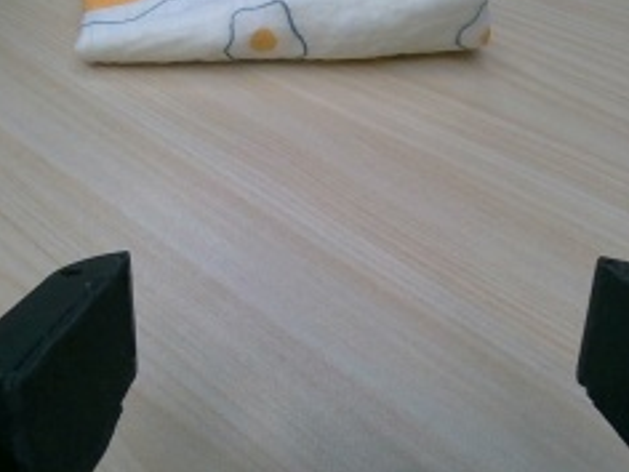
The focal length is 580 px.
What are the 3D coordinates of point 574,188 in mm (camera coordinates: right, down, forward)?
(84, -16, 190)

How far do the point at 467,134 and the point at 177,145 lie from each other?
0.327 feet

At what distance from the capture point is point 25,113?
0.195m

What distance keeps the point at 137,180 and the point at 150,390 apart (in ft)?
0.233

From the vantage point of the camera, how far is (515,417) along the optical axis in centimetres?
13.7

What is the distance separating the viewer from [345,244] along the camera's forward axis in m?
0.167

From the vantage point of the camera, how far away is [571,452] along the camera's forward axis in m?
0.132

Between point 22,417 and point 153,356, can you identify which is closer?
point 22,417

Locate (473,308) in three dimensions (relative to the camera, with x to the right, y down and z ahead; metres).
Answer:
(0.042, 0.019, 0.156)

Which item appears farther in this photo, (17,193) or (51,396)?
(17,193)

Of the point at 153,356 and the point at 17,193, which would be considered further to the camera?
the point at 17,193

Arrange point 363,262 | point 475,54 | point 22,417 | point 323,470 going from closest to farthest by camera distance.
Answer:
point 22,417, point 323,470, point 363,262, point 475,54

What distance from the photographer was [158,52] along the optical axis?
0.691ft

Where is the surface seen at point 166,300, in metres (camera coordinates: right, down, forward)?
(-0.039, 0.017, 0.151)

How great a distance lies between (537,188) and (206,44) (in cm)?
12.5

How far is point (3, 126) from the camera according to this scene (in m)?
0.190

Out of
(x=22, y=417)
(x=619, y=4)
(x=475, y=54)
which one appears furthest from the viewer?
(x=619, y=4)

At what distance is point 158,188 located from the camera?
0.579 feet

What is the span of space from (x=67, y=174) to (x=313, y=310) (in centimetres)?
8.9

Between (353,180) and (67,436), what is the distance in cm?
12.8

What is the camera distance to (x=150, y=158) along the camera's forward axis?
7.26 inches

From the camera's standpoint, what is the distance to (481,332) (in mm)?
152

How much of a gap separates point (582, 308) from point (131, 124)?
15.1cm
